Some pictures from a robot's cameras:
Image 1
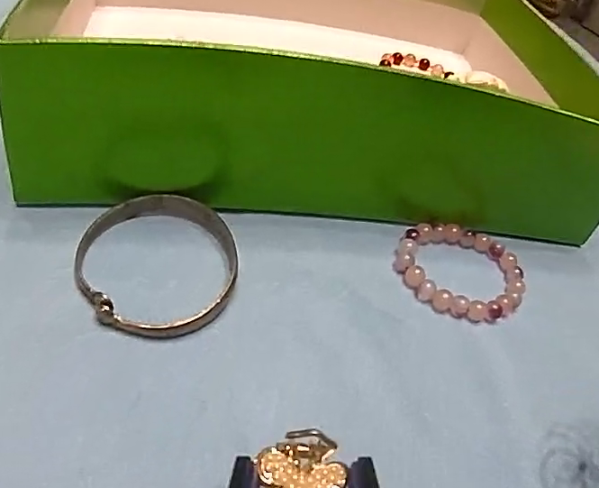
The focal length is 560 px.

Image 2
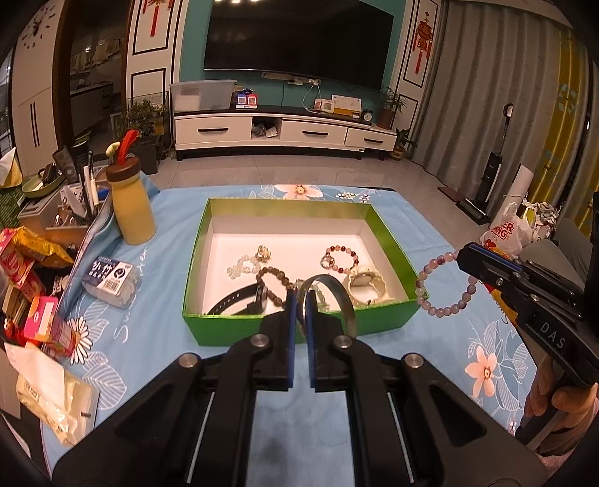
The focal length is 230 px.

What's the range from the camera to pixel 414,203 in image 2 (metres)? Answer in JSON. {"answer_m": 1.632}
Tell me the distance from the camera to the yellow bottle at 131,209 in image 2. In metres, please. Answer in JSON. {"answer_m": 0.293}
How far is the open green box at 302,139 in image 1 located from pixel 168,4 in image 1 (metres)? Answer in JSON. {"answer_m": 0.211}
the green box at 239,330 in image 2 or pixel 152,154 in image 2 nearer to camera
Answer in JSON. {"answer": "green box at 239,330 in image 2"}
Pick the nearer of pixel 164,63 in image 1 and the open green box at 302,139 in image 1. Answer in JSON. {"answer": "pixel 164,63 in image 1"}
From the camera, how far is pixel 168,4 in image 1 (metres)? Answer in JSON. {"answer_m": 0.344}
